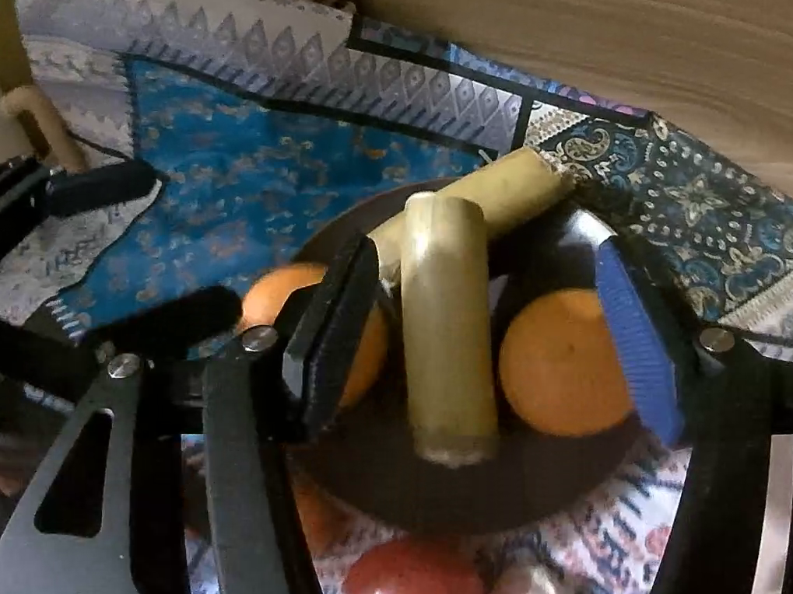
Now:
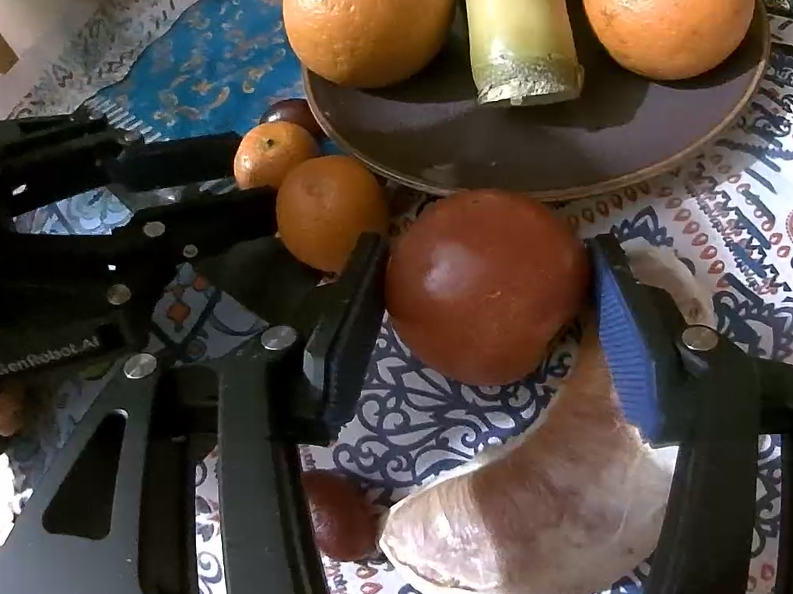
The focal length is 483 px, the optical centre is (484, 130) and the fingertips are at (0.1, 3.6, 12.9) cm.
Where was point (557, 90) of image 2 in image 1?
[481, 459]
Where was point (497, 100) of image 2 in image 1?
[435, 460]
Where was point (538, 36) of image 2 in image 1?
[469, 420]
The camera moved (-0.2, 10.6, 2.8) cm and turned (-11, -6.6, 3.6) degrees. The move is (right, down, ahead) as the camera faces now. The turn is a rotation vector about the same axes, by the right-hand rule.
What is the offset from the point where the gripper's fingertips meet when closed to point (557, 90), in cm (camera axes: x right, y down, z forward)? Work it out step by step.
In image 1: (481, 459)
Lens distortion: too large to triangulate
Depth ~ 14.5 cm
Right of the camera = (x - centre x) * depth / focal length = (557 - 484) * 14.5 / 483 = 2.2 cm
Down from the camera = (y - centre y) * depth / focal length = (90 - 130) * 14.5 / 483 = -1.2 cm
From the fingertips = (right, down, depth) - fingertips = (2.2, -1.2, 14.5) - (0.1, 3.6, 12.9) = (2.1, -4.8, 1.6) cm
Is that point where the fingertips would close? no
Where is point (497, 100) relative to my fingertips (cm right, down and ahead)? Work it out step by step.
In image 1: (435, 460)
Lens distortion: too large to triangulate
Depth ~ 14.9 cm
Right of the camera = (x - centre x) * depth / focal length = (497 - 484) * 14.9 / 483 = 0.4 cm
Down from the camera = (y - centre y) * depth / focal length = (100 - 130) * 14.9 / 483 = -0.9 cm
From the fingertips = (right, down, depth) - fingertips = (0.4, -0.9, 14.9) - (0.1, 3.6, 12.9) = (0.3, -4.5, 2.0) cm
Is that point where the fingertips would close? no
